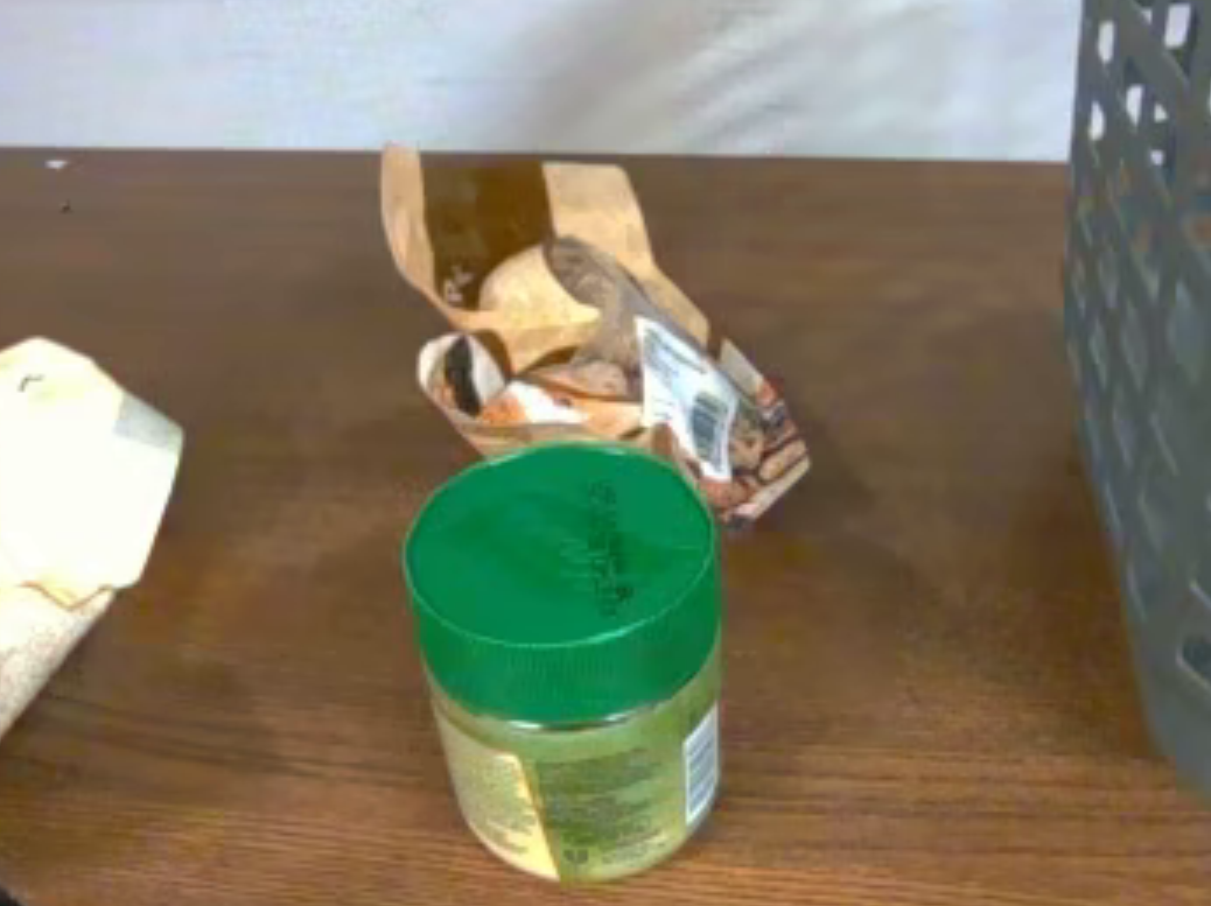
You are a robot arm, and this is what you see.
How long is the jar at its longest point (cm)? Leave out the unit. 10.1
For a two-finger grasp, how wide is the jar (cm)? Leave out the unit. 6.1
Which is closer to where the photo was taken from, the jar or the wrapper? jar
